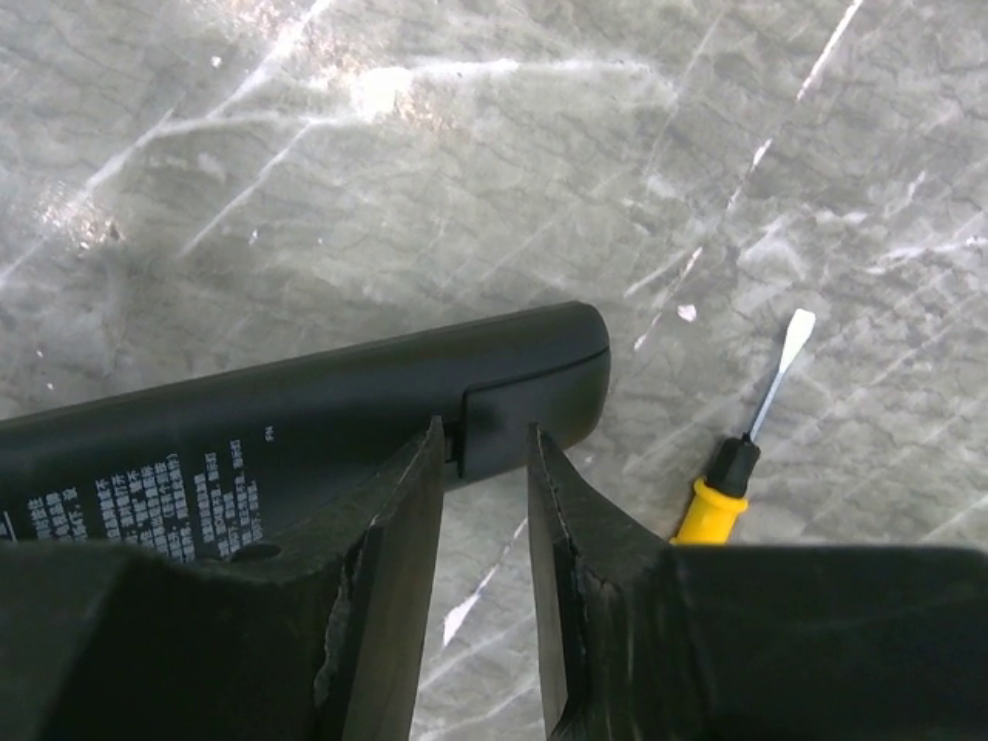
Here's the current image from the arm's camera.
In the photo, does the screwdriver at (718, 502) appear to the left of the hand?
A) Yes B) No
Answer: B
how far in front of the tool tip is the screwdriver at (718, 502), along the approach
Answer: 0.018 metres.
